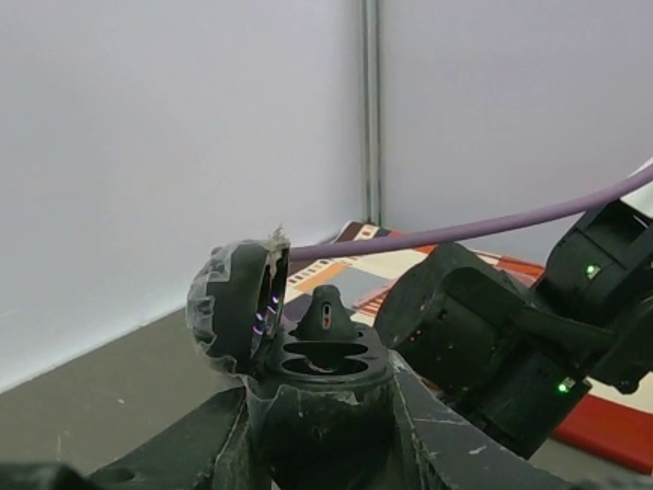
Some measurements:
| depth order the spot at (652, 109) vs the spot at (315, 229) - farther | The spot at (315, 229). |
| the spot at (450, 374) compared to the spot at (465, 148), nearer | The spot at (450, 374). |
| depth reading for the spot at (635, 269) | 11.2 in. |
